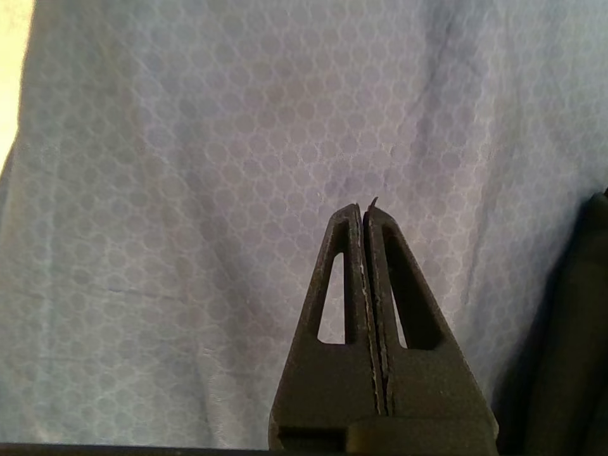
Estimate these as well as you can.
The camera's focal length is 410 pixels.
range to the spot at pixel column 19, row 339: 14.7 cm
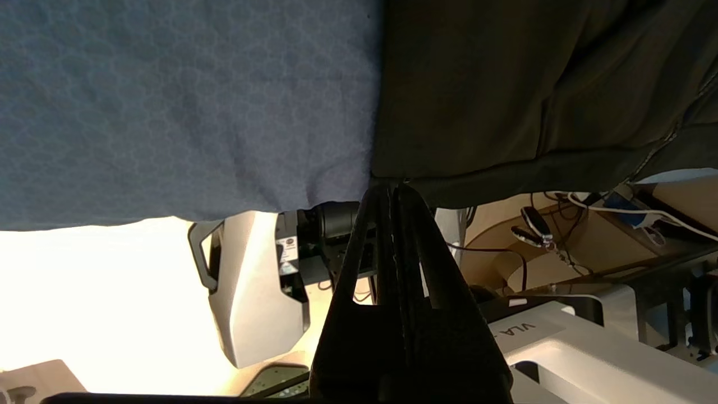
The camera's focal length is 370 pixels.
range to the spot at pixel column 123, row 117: 12.5 cm
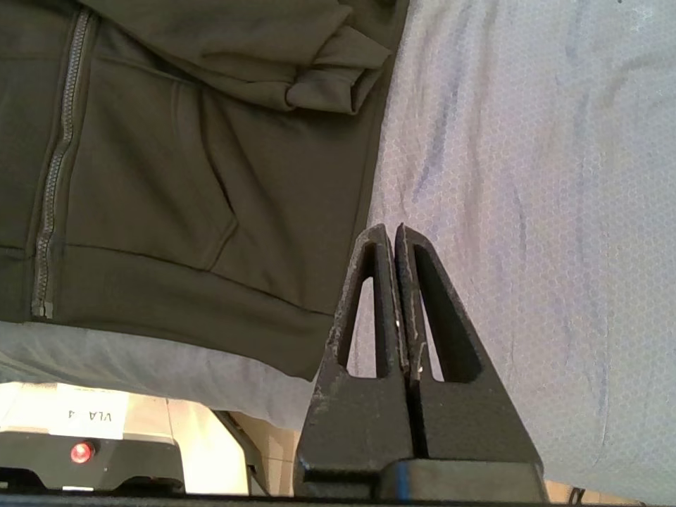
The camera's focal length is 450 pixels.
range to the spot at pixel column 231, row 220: 36.5 cm
